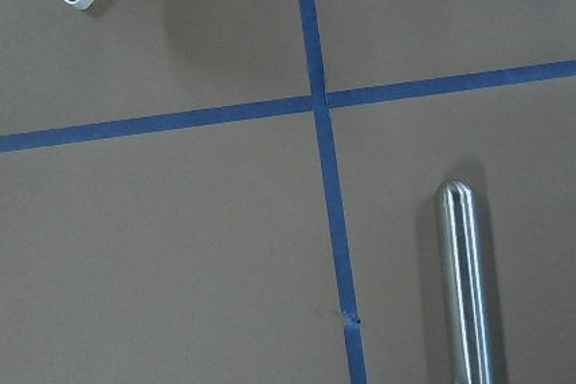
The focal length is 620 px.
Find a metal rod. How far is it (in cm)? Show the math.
Pixel: (454, 198)
Endpoints: (450, 331), (487, 327)
Apparent size = sqrt((487 - 450)^2 + (331 - 327)^2) = 37 px
Real size: about 2.1 cm
Depth = focal length * real size / apparent size = 620 * 2.1 / 37 = 35.2 cm
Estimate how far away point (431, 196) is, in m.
0.385
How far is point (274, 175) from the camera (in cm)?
38.1
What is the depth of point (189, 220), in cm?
37.8
